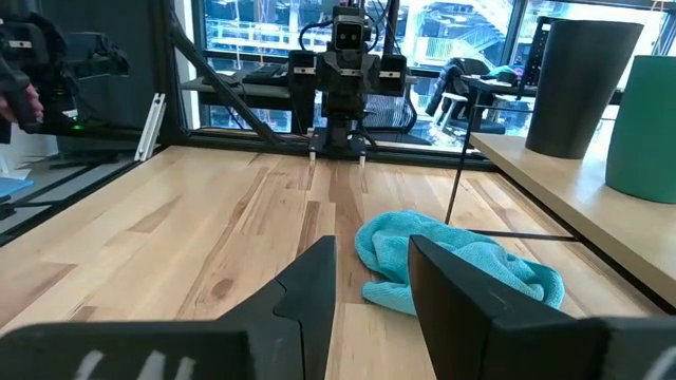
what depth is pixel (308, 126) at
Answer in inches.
About 48.4 in.
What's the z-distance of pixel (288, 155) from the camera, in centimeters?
Roughly 74.4 cm from the viewpoint.
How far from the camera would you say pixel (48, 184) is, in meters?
Approximately 2.430 m.
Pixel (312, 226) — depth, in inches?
Maybe 18.6 in.
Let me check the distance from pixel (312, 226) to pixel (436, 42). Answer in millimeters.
Roughly 3649 mm in a straight line.
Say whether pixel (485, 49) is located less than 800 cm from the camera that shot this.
Yes
